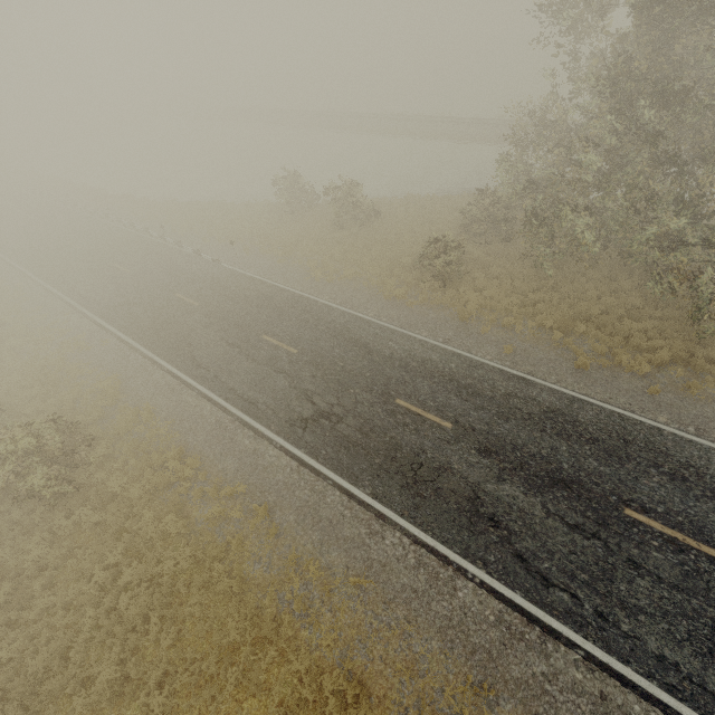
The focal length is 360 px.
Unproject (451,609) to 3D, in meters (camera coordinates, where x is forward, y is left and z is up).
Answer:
(8.99, -2.37, -6.34)

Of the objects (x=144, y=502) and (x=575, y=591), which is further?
(x=144, y=502)

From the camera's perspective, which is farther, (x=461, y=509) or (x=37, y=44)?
(x=37, y=44)

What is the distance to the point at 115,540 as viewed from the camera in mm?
11336

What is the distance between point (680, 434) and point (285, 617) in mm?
13095

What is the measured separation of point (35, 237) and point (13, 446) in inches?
1052

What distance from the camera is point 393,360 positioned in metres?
14.9

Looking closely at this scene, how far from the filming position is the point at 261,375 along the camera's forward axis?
597 inches

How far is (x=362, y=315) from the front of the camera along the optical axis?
1742 centimetres

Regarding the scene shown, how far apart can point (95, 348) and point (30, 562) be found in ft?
35.0

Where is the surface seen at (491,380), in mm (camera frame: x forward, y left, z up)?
(13688, -5111, -877)

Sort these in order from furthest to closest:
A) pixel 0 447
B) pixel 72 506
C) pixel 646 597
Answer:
pixel 72 506 → pixel 0 447 → pixel 646 597

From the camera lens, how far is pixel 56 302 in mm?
21875

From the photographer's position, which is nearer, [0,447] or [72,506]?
[0,447]

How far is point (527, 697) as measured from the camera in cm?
776

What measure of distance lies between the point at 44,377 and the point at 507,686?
20.5 meters

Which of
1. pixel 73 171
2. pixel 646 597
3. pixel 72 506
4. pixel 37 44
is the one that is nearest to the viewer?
pixel 646 597

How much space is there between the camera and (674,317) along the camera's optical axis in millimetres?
14914
